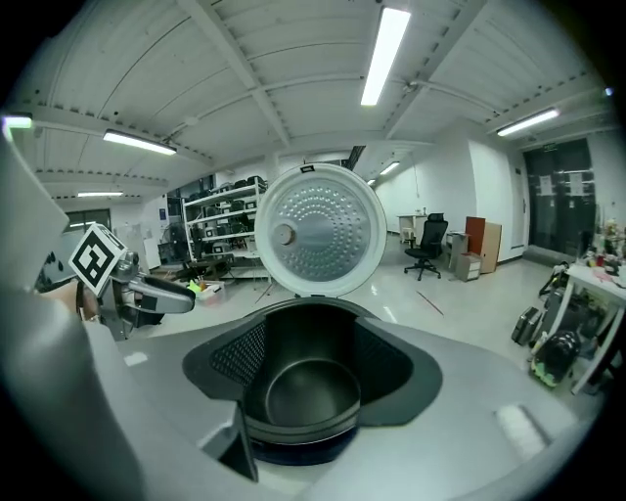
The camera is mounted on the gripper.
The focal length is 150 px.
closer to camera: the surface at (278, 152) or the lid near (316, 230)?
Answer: The lid near (316, 230)
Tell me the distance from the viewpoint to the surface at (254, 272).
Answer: 291.1 centimeters
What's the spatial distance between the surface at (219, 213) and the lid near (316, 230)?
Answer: 336.8 centimeters
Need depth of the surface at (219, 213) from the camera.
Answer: 291.0 centimeters
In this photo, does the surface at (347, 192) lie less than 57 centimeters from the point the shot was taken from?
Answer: Yes
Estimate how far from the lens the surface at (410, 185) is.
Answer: 354.0 centimeters
